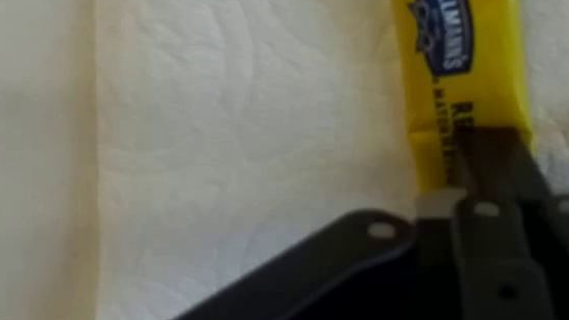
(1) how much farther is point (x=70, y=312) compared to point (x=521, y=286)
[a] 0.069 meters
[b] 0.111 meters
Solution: [b] 0.111 meters
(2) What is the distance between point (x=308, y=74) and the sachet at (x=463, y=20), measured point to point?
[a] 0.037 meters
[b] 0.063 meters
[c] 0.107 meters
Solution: [a] 0.037 meters
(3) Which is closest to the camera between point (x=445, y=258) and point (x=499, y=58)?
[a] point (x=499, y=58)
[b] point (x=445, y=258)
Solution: [b] point (x=445, y=258)
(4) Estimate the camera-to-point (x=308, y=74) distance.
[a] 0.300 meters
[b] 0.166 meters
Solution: [b] 0.166 meters
